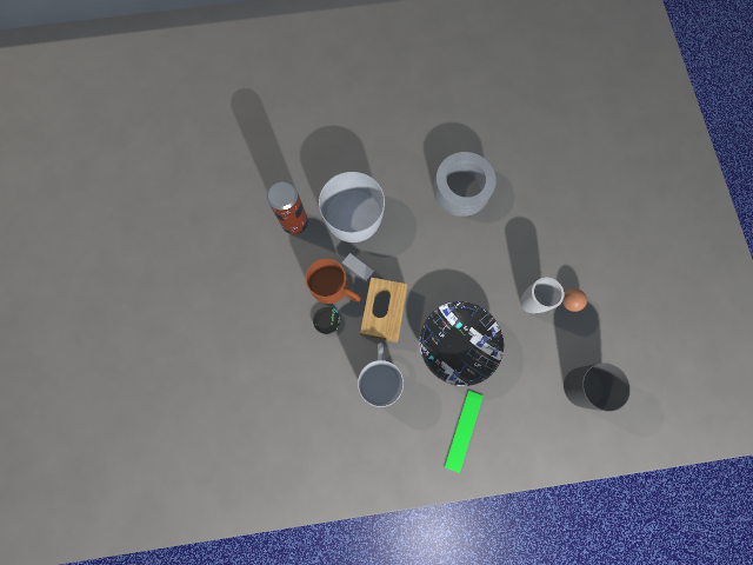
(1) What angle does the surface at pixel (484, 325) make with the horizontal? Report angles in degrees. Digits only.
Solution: 47
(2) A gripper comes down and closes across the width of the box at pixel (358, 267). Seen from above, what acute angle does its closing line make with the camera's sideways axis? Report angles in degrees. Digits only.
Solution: 53
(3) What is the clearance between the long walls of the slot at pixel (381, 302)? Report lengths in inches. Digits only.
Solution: 1.1
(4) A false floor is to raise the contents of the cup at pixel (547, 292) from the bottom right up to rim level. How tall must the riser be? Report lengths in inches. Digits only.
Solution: 3.2
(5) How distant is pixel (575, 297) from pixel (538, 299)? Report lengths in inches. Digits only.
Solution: 2.6
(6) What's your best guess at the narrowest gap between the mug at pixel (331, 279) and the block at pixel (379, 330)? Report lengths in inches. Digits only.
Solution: 0.4
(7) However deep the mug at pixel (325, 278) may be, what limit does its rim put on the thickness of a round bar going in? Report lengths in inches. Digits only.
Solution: 2.6
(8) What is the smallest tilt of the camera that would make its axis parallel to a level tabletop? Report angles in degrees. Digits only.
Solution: 77
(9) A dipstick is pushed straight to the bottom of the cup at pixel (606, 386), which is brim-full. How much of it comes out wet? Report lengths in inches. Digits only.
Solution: 3.3
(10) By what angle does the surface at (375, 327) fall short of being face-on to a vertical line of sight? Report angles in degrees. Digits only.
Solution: 0
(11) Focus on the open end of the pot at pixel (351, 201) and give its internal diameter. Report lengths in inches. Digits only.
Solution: 4.6
